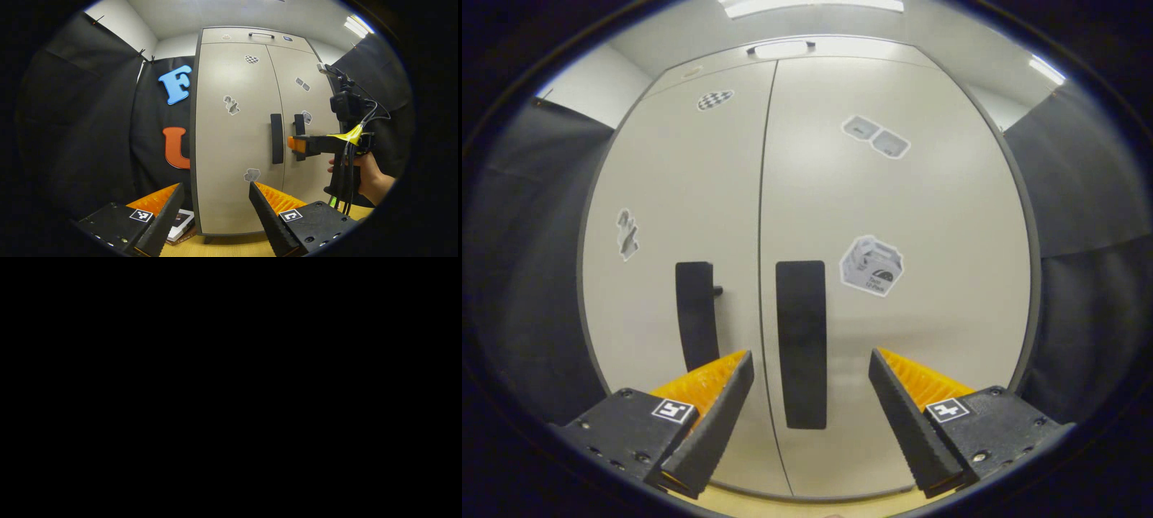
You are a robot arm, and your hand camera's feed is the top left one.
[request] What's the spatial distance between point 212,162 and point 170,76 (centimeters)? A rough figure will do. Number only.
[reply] 87
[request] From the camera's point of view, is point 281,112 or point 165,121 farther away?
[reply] point 165,121
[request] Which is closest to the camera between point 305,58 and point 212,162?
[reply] point 212,162
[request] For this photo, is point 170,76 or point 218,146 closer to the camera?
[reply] point 218,146
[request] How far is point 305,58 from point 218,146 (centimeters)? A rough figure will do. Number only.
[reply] 52
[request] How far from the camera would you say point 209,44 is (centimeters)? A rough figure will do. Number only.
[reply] 40
